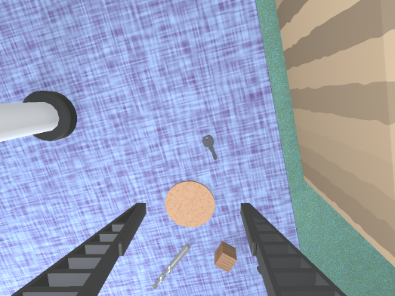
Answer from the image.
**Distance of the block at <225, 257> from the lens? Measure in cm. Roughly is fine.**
The depth is 40 cm.

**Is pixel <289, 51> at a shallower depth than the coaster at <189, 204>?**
no

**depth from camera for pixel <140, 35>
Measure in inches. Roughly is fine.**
That's 13 in.

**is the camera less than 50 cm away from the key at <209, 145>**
yes

